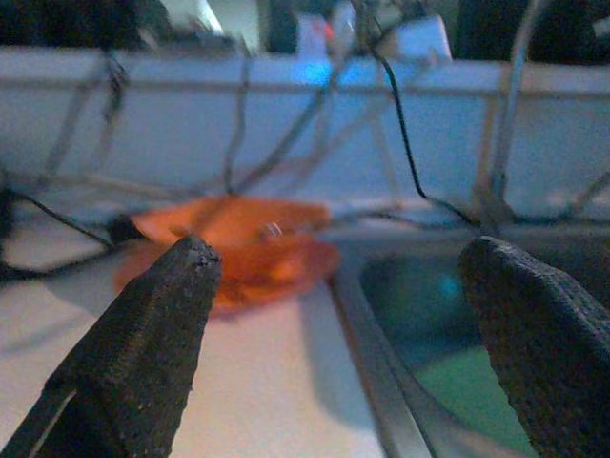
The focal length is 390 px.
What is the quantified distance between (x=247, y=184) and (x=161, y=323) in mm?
486

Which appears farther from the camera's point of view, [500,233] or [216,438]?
[500,233]

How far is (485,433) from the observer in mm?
214

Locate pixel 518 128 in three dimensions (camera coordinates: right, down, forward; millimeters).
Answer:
(307, -150, 558)

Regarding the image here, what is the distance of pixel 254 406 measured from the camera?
22.7cm

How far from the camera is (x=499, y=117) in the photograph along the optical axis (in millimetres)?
543

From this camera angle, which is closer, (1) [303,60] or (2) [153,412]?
(2) [153,412]

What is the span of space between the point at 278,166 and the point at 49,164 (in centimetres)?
31.1

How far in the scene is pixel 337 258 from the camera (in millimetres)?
443

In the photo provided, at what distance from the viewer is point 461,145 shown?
555mm

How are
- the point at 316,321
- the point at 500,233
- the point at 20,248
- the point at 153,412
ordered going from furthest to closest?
the point at 500,233, the point at 20,248, the point at 316,321, the point at 153,412

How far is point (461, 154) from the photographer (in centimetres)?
56.1

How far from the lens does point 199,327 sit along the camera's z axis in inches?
3.38

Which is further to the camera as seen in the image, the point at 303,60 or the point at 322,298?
the point at 303,60

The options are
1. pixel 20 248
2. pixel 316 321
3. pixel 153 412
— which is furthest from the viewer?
pixel 20 248

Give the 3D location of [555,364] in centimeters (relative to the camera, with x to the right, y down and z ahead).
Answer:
(4.3, 2.3, 6.7)

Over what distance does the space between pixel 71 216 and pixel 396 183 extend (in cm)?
45.9

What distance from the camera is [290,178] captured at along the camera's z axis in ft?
1.822

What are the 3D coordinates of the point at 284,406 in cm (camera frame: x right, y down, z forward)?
(-1.4, 10.3, 22.8)

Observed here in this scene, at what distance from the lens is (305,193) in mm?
567

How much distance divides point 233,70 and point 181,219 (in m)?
0.212

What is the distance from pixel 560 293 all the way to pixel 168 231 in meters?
0.382

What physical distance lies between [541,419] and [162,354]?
2.74 inches
